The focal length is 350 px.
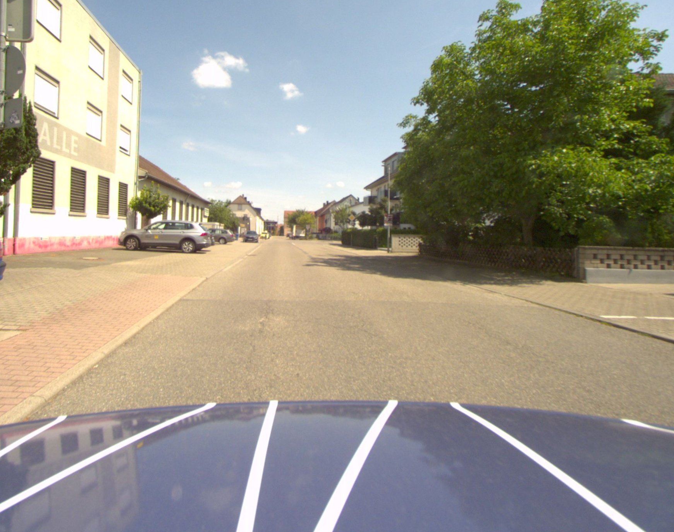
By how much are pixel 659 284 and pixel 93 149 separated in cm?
2175

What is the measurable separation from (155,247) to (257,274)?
8199 mm

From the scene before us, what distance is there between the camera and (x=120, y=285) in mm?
7578

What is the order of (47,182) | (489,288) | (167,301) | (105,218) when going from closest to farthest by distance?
(167,301) → (489,288) → (47,182) → (105,218)

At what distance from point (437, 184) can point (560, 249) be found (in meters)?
4.70

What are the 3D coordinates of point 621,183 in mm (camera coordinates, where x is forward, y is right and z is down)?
(11911, 8141, -2550)

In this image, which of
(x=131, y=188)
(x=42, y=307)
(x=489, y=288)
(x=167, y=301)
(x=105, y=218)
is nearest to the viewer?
(x=42, y=307)

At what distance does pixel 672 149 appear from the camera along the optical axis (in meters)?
13.2

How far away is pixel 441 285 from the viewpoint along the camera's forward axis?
1095 centimetres

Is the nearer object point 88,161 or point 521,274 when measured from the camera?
point 521,274

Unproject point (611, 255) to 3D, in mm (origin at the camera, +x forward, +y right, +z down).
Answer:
(11333, 7329, -399)

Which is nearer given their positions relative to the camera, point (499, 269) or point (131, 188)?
point (499, 269)

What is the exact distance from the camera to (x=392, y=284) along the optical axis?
10491 millimetres

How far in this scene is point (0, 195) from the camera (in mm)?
6751

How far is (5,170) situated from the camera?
21.4 ft

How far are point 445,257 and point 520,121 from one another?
8257mm

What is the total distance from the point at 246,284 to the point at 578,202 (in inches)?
391

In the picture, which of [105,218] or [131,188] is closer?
[105,218]

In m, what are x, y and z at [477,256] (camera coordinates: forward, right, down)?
(16.36, 5.70, -0.50)

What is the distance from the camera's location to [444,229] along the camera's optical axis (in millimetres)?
18903

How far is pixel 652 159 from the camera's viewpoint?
13.0 m

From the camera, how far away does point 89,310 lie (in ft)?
18.1

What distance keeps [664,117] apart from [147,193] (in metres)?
24.2
